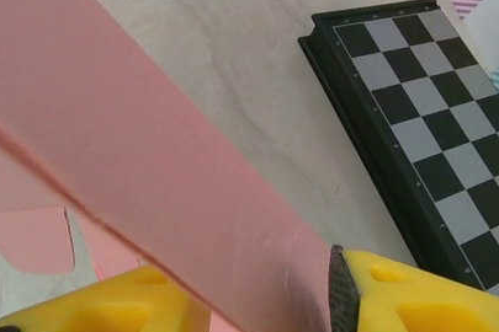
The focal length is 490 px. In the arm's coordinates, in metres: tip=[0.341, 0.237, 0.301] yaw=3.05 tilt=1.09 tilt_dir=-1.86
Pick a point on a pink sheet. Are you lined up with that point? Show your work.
Pink sheet: at (196, 204)
Going straight down, the gripper lands at: (274, 278)
Gap right in the picture ≈ -0.019 m
Gap up in the picture ≈ 0.006 m
Picture right, in the arm's axes = (cos(yaw), sin(yaw)) = (cos(3.05), sin(3.05)) = (-0.996, 0.091)
Picture up, in the arm's axes = (-sin(yaw), cos(yaw)) = (-0.091, -0.996)
Move = gap right × picture right + gap up × picture up = -0.019 × (-0.996, 0.091) + 0.006 × (-0.091, -0.996) = (0.018, -0.008) m
New position = tip + move = (0.341, 0.237) + (0.018, -0.008) = (0.359, 0.229) m
Length of the move = √(0.018² + (-0.008)²) = 0.01970 m
Lined up (within 0.02 m)? 0.01970 < 0.02, so yes
